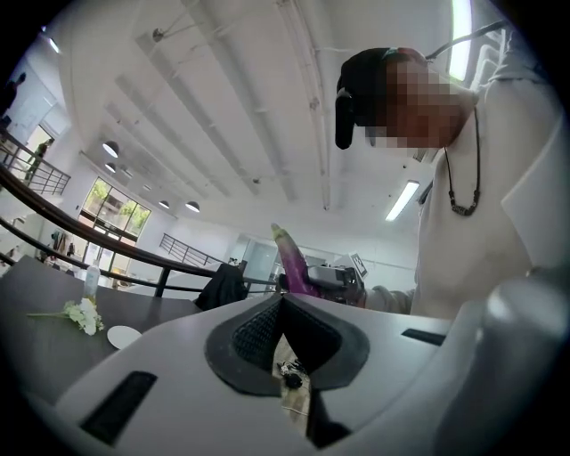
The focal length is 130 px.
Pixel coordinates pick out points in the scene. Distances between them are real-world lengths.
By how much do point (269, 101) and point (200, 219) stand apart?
548.1cm

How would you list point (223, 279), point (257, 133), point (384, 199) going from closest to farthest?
point (223, 279) < point (257, 133) < point (384, 199)

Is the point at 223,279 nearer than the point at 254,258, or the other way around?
the point at 223,279

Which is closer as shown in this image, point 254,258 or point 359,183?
point 359,183

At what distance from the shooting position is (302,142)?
2373 millimetres

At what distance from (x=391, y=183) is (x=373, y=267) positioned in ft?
6.43

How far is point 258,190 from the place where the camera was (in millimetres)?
4482

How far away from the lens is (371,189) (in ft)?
8.53

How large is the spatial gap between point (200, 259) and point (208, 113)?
485.6cm

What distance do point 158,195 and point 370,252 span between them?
329.20 inches

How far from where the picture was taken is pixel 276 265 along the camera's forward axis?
537.6 cm

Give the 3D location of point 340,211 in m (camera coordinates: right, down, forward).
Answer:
(1.689, -0.458, 3.729)

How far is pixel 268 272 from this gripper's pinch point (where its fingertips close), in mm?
5587

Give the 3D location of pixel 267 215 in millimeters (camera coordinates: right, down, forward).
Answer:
(-519, -388, 4608)

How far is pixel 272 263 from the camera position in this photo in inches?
215.26

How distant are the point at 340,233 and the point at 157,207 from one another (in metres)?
7.91

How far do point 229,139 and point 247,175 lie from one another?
1.23 meters

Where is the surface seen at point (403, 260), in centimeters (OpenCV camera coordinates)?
(294.6, 81.8, 260.5)

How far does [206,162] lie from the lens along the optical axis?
3.64 m

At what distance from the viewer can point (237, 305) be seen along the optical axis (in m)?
0.09

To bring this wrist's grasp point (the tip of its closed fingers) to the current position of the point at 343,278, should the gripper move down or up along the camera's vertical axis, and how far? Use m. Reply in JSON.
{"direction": "down", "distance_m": 0.036}

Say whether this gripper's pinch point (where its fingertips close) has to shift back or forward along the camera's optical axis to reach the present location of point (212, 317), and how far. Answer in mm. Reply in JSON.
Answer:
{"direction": "back", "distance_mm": 42}

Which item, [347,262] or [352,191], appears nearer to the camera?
[347,262]

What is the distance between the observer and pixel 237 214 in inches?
200.00

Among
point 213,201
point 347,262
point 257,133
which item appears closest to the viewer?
point 347,262

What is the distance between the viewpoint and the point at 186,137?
9.178 feet

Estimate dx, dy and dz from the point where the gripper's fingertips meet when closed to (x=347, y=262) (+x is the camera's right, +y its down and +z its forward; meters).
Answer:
(0.127, 0.020, 0.149)
